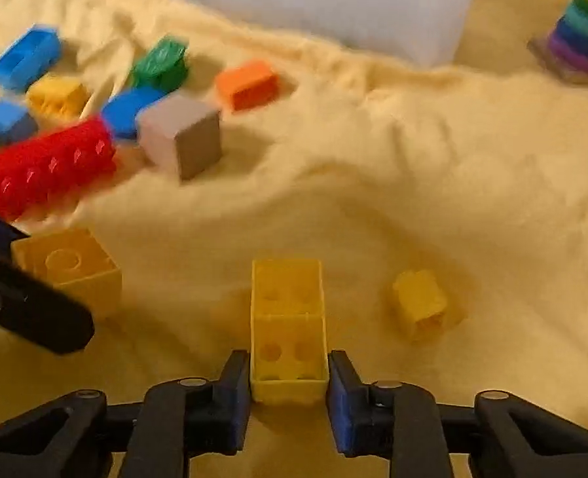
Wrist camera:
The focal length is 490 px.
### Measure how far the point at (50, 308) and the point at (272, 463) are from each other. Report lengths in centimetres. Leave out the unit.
8.2

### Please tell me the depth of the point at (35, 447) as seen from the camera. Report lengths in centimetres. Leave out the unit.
7.1

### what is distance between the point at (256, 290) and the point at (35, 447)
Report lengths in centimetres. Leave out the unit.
8.2

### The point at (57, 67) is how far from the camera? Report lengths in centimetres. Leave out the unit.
27.1

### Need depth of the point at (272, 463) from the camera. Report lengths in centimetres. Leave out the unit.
14.0

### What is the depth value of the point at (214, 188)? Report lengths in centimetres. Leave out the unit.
21.5

